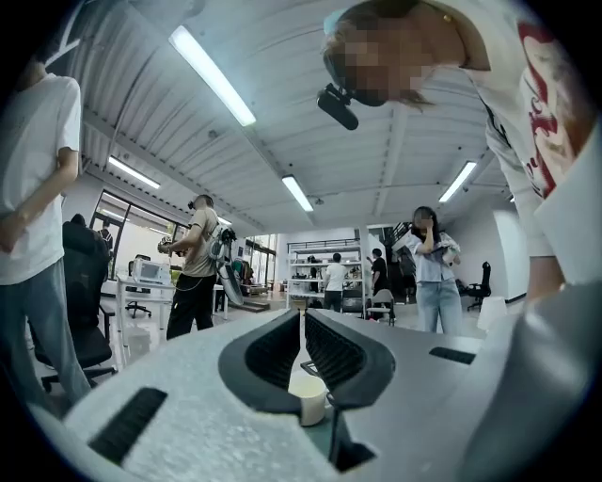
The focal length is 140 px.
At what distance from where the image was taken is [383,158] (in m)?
2.079

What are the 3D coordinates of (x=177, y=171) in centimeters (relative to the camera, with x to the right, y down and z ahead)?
(-258.6, -140.9, 221.9)

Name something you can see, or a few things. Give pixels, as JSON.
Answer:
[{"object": "cup", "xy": [308, 400]}]

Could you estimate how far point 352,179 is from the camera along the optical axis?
105.74 inches

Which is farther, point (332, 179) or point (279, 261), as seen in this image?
point (279, 261)

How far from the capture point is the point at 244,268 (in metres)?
6.120

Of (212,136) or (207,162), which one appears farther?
(207,162)

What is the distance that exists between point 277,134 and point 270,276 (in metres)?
5.839

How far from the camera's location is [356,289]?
341.8cm

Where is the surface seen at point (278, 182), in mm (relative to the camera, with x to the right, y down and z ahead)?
(-482, -1209, 2844)

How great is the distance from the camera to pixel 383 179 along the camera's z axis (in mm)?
2561

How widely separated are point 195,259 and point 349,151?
2538mm

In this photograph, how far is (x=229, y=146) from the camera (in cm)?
190.0

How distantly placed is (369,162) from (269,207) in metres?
2.718

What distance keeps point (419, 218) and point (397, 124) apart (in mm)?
1305

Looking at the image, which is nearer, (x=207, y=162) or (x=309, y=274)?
(x=207, y=162)

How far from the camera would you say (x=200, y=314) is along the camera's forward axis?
3.576 ft

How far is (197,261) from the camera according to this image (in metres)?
1.091
